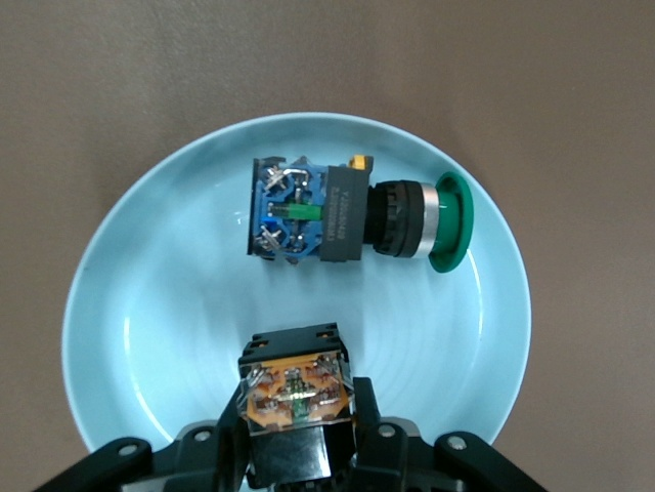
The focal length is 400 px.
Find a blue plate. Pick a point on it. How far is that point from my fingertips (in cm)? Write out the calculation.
Where the fingertips would meet: at (305, 400), depth ≈ 16.4 cm
Blue plate: at (169, 297), depth ≈ 16.0 cm
Forward = object depth − fingertip depth = 16.0 − 16.4 = -0.4 cm
Right of the fingertips ≈ -5.5 cm
Down from the fingertips ≈ -4.3 cm
Straight-line distance = √(forward² + right² + down²) = √((-0.4)² + (-5.5)² + (-4.3)²) = 7.0 cm
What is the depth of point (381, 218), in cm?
14.3
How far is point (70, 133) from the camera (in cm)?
14.7
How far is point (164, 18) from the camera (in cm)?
14.5
